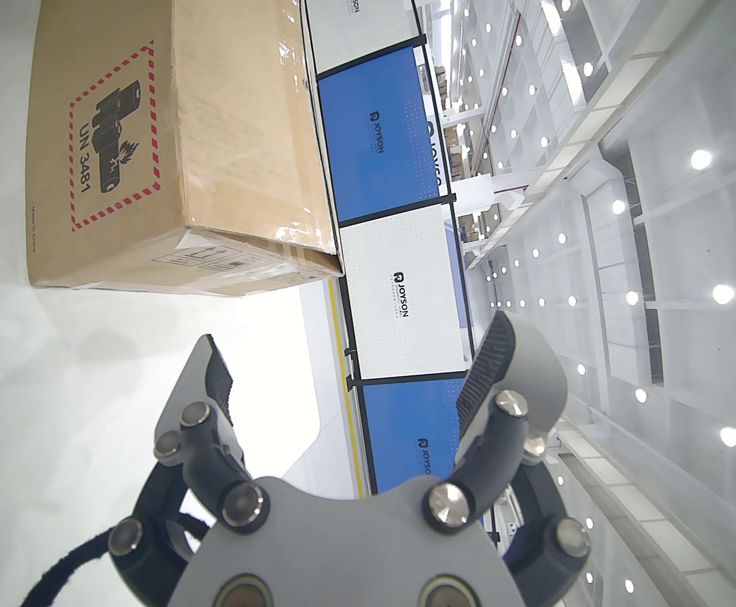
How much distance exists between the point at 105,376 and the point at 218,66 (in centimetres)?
25.5

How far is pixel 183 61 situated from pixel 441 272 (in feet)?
7.701

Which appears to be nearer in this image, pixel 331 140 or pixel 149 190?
pixel 149 190

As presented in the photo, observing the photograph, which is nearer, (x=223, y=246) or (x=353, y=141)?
(x=223, y=246)

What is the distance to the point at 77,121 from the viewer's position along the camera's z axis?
0.161 m

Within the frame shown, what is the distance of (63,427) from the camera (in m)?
0.198

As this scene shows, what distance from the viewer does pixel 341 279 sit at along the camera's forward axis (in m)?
2.592

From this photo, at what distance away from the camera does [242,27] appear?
0.183 m

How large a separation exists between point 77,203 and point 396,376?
2.462 m

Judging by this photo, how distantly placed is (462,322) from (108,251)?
7.830ft

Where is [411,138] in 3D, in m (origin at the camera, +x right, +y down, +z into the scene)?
(0.499, -1.478, 2.363)

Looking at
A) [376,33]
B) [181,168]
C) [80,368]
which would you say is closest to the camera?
[181,168]

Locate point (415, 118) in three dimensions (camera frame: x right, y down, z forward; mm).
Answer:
(536, -1659, 2346)

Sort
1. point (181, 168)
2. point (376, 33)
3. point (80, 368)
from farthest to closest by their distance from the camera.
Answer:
point (376, 33) → point (80, 368) → point (181, 168)

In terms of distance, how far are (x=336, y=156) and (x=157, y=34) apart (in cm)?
274.6

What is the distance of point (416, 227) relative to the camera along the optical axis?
2384 millimetres

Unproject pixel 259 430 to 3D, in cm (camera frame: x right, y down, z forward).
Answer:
(-13.7, 18.0, 40.0)

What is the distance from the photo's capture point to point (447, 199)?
2.299m

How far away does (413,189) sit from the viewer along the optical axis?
2375 millimetres

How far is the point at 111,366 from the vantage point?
23.6 cm

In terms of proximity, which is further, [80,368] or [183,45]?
[80,368]

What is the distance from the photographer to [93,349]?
22.5 cm

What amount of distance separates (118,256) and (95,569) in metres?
0.247
